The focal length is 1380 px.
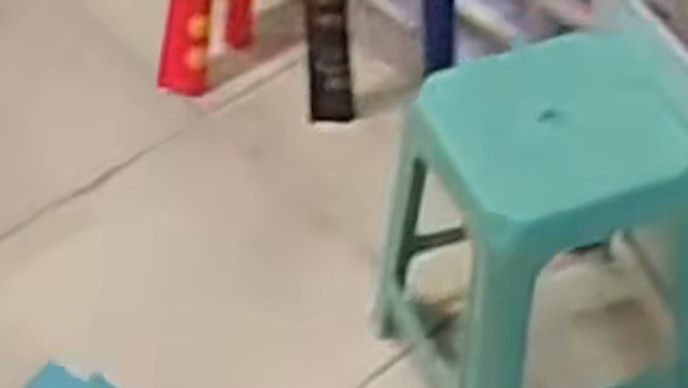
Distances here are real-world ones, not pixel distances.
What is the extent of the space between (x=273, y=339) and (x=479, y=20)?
2.035 feet

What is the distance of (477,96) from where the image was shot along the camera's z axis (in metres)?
1.63

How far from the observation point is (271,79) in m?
2.63

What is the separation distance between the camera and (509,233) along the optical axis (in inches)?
63.03

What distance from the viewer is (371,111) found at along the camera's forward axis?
2532mm

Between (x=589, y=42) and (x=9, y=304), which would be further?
(x=9, y=304)

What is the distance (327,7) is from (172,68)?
14.22 inches

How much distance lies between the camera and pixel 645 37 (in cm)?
172.6

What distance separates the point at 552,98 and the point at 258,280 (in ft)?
2.68

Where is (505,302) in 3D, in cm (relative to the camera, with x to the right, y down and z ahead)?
(19.8, 13.3, 168.3)

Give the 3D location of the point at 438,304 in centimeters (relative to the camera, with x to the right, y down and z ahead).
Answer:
(14.5, 17.0, 211.6)

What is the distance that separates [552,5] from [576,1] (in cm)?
3.9

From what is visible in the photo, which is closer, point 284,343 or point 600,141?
point 600,141

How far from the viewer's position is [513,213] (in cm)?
157.8

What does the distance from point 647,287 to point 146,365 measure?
2.693 feet

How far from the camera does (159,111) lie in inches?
105.01

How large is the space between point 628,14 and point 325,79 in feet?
2.21

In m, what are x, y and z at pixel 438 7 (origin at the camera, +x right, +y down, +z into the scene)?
(0.150, -0.296, 2.203)

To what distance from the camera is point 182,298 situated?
7.497ft

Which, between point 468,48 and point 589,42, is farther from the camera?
point 468,48

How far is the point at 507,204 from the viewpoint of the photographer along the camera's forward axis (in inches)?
61.75
